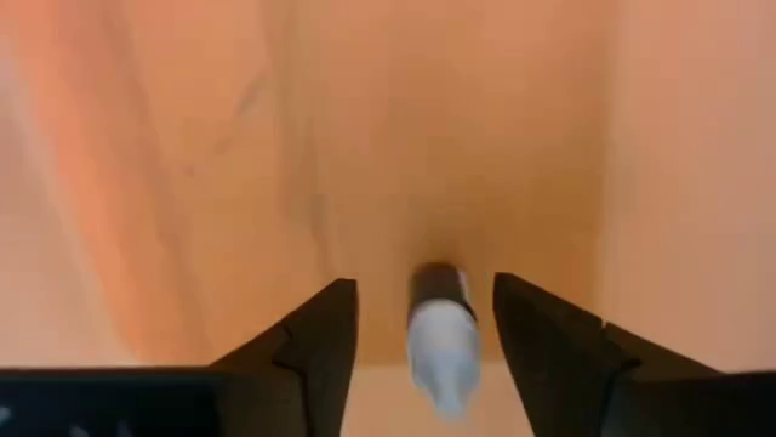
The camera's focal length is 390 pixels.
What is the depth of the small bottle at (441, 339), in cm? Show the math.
Real span ≈ 1.6 cm
Edge pixels: (408, 339), (478, 339)
Span in the image = 478 − 408 = 70 px
Distance from the camera = focal length × real span / span in the image = 390 × 1.6 / 70 = 8.9 cm
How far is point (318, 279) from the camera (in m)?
0.125
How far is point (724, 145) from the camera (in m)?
0.104
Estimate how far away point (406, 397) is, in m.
0.137
